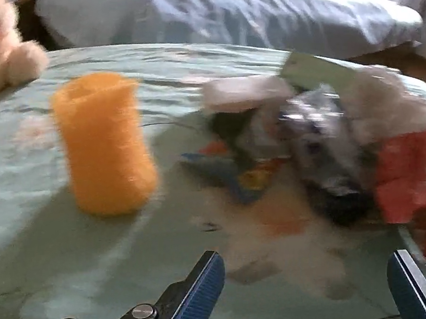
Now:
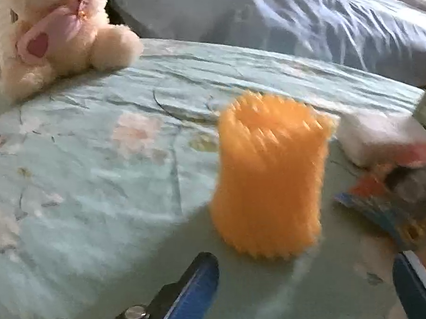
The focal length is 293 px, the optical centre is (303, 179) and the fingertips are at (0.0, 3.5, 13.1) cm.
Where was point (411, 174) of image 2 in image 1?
[249, 123]
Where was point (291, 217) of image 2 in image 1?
[115, 173]
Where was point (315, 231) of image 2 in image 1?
[147, 186]
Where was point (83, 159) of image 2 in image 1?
out of view
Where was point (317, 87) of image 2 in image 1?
[197, 67]
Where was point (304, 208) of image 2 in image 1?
[124, 163]
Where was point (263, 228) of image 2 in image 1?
[99, 187]
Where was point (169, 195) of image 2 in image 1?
[50, 176]
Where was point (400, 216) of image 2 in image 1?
[242, 165]
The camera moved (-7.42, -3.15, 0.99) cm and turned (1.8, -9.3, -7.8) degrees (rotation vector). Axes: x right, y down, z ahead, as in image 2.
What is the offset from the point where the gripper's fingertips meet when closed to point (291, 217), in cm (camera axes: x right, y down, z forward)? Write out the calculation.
Same point in image 1: (115, 173)
Lens distortion: too large to triangulate
Depth by eye ≈ 14.0 cm
Right of the camera = (x − centre x) × depth ÷ focal length = (291 − 303) × 14.0 ÷ 293 = -0.6 cm
Down from the camera = (y − centre y) × depth ÷ focal length = (217 − 179) × 14.0 ÷ 293 = 1.8 cm
Offset = (right, down, depth) − fingertips = (-0.6, 1.8, 14.0) − (0.0, 3.5, 13.1) = (-0.6, -1.7, 0.9) cm
Between the fingers? maybe
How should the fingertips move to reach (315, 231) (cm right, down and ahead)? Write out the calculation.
Same point in image 1: (147, 186)
Lens distortion: too large to triangulate
Depth by eye ≈ 15.9 cm
Right of the camera = (x − centre x) × depth ÷ focal length = (315 − 303) × 15.9 ÷ 293 = 0.7 cm
Down from the camera = (y − centre y) × depth ÷ focal length = (231 − 179) × 15.9 ÷ 293 = 2.8 cm
Offset = (right, down, depth) − fingertips = (0.7, 2.8, 15.9) − (0.0, 3.5, 13.1) = (0.7, -0.7, 2.8) cm
Between the fingers? no
